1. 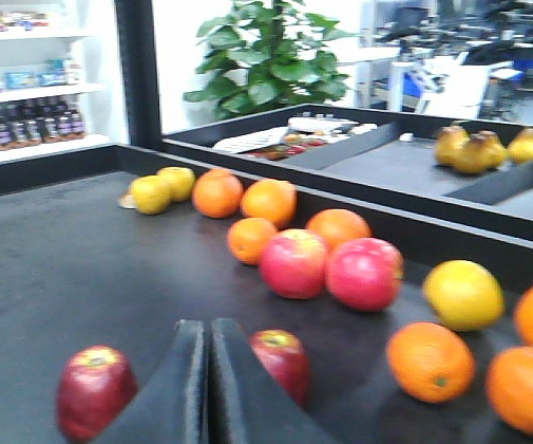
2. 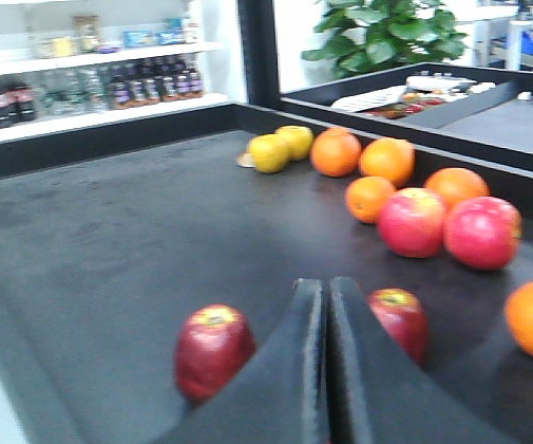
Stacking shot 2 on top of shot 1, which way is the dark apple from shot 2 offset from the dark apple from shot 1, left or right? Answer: right
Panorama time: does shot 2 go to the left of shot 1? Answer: yes
